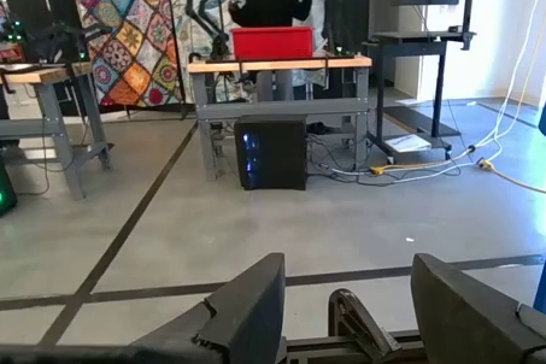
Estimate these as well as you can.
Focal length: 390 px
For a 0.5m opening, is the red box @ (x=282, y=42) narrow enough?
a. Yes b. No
a.
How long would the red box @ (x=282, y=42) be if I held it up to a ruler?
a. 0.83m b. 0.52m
b.
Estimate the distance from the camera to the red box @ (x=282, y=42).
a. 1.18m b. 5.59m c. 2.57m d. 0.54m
c.
